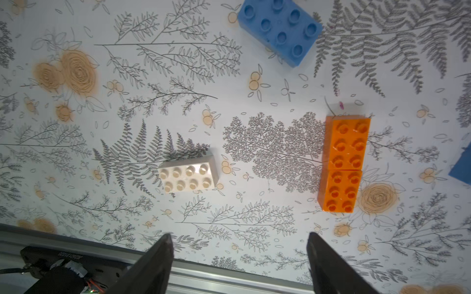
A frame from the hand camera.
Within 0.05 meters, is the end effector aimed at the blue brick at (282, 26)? No
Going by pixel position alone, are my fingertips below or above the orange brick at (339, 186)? Below
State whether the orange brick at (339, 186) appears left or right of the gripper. right
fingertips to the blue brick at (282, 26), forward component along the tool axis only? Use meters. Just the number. 0.097
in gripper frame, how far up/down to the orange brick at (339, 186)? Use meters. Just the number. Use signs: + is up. -0.021
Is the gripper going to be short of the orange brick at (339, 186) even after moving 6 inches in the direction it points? No
